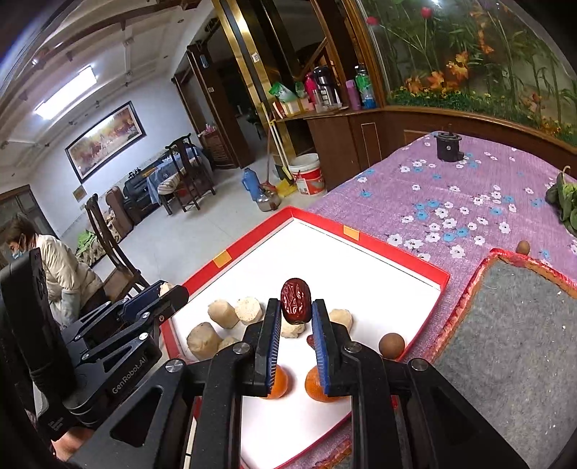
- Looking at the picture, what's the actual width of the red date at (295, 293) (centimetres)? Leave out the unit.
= 1.6
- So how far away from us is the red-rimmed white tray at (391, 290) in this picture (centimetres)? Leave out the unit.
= 21.7
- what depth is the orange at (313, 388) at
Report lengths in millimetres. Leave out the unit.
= 145
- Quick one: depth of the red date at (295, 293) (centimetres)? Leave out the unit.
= 11.9
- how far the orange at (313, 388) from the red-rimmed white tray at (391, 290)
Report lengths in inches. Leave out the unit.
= 5.1
